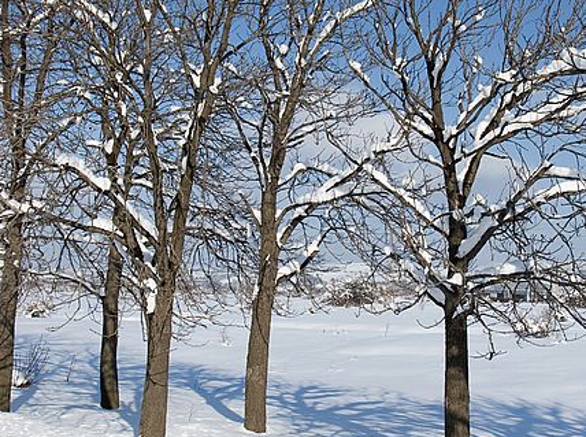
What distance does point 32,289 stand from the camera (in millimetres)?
13009

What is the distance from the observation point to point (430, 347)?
3416cm

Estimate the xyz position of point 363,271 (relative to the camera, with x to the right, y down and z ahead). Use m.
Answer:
(1.14, 0.86, 12.84)

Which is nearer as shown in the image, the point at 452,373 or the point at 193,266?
the point at 452,373

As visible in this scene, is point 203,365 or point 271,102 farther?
point 203,365

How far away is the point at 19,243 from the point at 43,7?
3.64m

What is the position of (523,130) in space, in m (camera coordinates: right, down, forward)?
(3.12, -1.19, 10.65)

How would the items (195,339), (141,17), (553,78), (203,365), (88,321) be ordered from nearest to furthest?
(553,78)
(141,17)
(203,365)
(195,339)
(88,321)

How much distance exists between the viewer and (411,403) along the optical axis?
62.4 ft

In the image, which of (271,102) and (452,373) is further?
(271,102)

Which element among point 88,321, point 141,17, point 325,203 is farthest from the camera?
point 88,321

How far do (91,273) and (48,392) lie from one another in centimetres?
596

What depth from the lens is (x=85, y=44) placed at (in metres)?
11.4

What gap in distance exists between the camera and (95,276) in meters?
13.3

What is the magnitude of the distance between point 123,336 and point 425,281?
3425cm

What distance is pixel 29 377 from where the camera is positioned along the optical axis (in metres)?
18.6

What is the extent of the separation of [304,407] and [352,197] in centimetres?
668

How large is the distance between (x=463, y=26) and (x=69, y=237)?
6.35 meters

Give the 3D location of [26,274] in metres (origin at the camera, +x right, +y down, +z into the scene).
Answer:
(-3.88, 0.82, 12.01)

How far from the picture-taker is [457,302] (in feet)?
33.2

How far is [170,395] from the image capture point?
17.3 meters

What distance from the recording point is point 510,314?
1046 cm

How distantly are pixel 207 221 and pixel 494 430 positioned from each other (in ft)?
23.4
